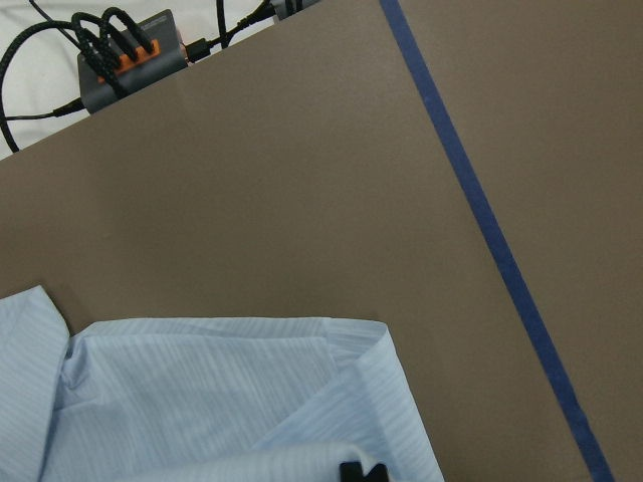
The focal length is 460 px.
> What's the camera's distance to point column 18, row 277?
0.298 m
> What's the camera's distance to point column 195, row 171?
0.288 m
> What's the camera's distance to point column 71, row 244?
0.295 m
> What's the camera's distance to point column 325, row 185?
0.276 m
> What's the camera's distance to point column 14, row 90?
0.429 m
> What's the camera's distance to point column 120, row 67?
0.375 m
